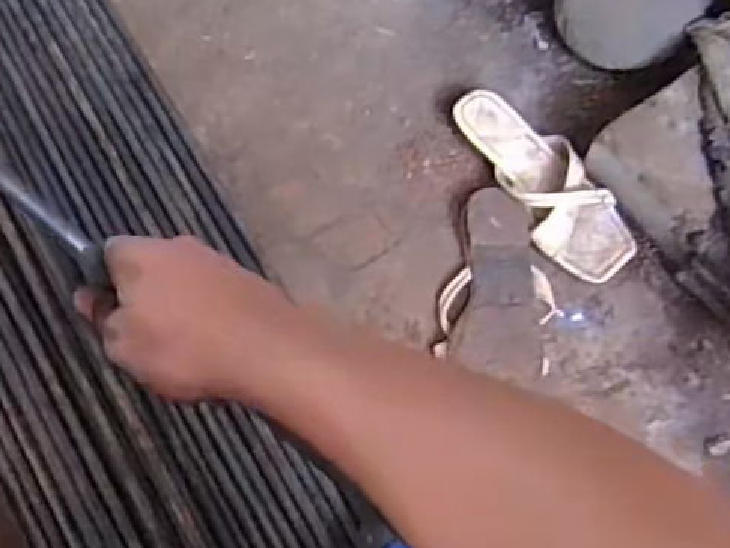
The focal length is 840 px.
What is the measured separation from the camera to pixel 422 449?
0.922 feet

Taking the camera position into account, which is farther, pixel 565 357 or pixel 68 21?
pixel 68 21

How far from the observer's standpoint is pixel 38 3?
3.101 ft

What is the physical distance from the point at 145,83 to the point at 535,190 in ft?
1.45

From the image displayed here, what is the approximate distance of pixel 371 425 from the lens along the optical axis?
299 mm

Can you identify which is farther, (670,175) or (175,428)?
(670,175)

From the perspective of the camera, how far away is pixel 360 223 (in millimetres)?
869

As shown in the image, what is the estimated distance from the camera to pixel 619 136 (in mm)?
851

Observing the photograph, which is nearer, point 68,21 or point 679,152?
point 679,152

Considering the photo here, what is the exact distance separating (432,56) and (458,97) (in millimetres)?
64

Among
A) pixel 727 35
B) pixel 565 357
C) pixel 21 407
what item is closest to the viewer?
pixel 21 407

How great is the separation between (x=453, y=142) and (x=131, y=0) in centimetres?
41.4

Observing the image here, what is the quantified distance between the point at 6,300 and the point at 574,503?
64.8 cm

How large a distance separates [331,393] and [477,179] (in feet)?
2.02

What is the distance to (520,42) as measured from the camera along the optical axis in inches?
39.14

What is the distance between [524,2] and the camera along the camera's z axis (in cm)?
102.4

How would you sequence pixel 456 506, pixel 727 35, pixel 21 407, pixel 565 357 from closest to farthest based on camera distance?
pixel 456 506 < pixel 21 407 < pixel 565 357 < pixel 727 35

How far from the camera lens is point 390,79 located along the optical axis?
958 mm

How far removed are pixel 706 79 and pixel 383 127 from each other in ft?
1.12

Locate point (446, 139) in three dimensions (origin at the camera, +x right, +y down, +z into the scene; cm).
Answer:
(8.8, -14.8, 92.5)

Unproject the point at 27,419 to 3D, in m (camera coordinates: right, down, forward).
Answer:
(-0.298, 0.128, 0.737)

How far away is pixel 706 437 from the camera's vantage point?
80.8 centimetres

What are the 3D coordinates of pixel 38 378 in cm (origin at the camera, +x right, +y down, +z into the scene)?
(-29.2, 9.3, 74.4)
